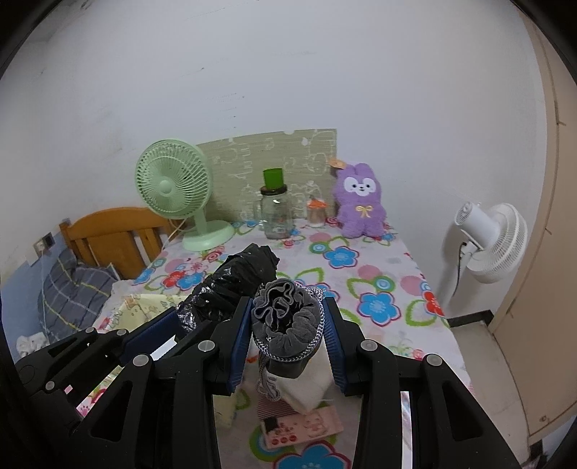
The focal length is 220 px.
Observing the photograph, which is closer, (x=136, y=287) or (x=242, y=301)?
(x=242, y=301)

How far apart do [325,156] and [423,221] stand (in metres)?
0.417

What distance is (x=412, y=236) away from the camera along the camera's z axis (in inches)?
28.02

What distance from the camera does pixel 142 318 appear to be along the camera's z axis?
12.03 inches

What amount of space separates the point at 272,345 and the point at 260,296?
26 millimetres

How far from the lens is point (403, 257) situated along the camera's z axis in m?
0.472

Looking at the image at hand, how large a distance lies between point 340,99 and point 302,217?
395mm

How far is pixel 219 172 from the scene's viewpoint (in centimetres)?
66.3

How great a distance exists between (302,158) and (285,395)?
600 mm

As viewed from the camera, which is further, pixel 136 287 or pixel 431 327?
pixel 136 287

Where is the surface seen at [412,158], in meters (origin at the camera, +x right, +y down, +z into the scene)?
(0.397, -0.280, 0.578)

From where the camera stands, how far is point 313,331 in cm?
10.0

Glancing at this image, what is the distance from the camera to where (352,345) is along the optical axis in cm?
7.8

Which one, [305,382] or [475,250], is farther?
[475,250]

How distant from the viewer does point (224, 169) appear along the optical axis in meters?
0.658

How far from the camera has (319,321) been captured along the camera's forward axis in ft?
0.337

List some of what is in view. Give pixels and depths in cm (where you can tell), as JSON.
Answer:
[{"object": "white floor fan", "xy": [493, 242]}, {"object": "grey drawstring pouch", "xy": [287, 318], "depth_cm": 10.1}, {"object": "white folded cloth", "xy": [309, 386], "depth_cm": 21.5}, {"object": "pink card", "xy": [302, 426], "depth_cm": 19.5}]

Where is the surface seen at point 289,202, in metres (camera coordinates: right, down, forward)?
(0.007, -0.117, 0.572)
